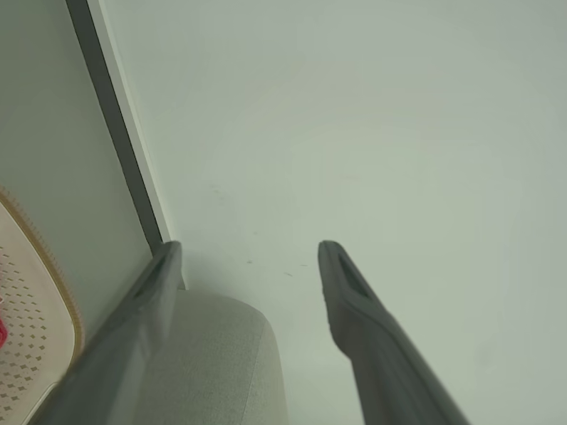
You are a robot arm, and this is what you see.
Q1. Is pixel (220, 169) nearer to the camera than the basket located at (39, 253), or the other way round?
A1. basket located at (39, 253)

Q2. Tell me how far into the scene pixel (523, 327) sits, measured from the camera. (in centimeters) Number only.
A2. 79.7

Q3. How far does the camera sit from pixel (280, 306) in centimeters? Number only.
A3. 84.6

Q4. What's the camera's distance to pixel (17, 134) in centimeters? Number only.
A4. 49.7

